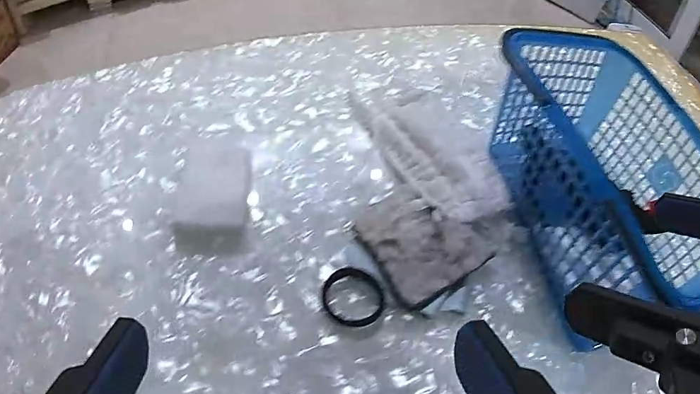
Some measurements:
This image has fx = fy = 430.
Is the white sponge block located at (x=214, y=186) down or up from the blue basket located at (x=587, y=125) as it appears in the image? Down
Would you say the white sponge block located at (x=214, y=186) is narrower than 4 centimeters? Nope
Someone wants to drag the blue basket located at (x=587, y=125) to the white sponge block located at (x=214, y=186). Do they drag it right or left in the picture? Left
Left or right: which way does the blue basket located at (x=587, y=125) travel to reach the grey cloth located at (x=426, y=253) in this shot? Left
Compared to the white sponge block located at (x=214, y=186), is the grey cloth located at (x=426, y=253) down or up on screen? Down
